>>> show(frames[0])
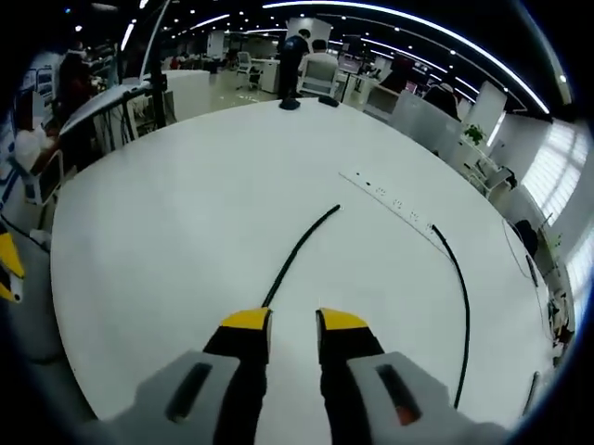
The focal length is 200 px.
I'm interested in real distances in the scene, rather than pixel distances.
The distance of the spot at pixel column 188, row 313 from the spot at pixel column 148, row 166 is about 309 mm.
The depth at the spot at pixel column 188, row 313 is 166 mm.
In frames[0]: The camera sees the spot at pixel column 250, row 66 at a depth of 2962 mm.
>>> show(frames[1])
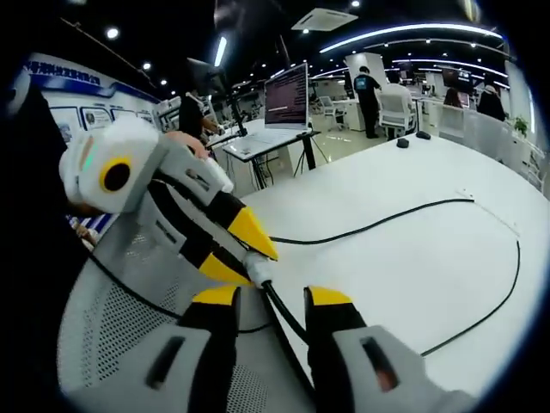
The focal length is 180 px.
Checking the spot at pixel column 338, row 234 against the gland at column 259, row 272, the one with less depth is the gland at column 259, row 272.
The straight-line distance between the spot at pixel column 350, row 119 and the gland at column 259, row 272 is 4304 mm.
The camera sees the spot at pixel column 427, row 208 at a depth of 325 mm.
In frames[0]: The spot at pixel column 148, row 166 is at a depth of 297 mm.
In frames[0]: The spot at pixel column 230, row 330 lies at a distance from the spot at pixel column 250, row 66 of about 4488 mm.
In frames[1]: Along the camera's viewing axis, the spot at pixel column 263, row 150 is 521 mm out.
